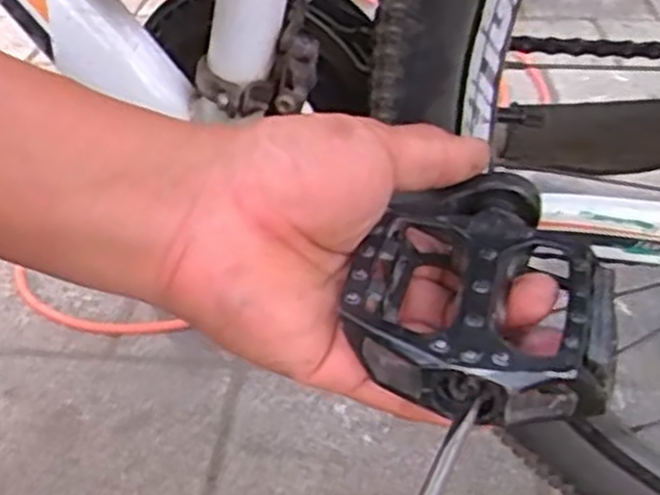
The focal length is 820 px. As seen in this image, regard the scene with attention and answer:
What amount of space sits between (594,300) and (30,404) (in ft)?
1.83

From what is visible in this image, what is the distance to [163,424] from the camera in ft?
2.24

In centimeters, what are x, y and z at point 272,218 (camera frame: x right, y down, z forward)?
(-2.0, -1.0, 28.5)

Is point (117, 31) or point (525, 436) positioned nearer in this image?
point (117, 31)

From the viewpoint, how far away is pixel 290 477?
2.080ft

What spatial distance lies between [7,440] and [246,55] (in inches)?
16.78

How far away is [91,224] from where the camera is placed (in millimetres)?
275

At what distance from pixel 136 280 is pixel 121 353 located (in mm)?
505

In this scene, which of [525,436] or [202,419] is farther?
[202,419]

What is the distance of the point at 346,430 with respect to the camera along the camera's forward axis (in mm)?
679

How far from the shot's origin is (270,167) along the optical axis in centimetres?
28.6

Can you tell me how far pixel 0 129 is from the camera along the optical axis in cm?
27.5

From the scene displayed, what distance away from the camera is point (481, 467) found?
2.134ft

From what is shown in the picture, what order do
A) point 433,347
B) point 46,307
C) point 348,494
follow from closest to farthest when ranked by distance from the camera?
point 433,347
point 348,494
point 46,307

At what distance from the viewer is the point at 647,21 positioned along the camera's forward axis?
5.017 ft

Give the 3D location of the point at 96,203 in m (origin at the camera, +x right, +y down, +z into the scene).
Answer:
(-0.079, -0.015, 0.274)

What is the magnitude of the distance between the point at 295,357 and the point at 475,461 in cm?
41.6

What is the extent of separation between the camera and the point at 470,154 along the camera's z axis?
34.0 cm

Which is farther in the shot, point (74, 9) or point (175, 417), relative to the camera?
point (175, 417)

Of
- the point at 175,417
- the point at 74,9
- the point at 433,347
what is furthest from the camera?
the point at 175,417

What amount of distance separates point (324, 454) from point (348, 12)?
1.167 feet

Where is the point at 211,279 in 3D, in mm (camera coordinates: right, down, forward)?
(-40, 11, 272)

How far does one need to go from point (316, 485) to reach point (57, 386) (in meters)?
0.26
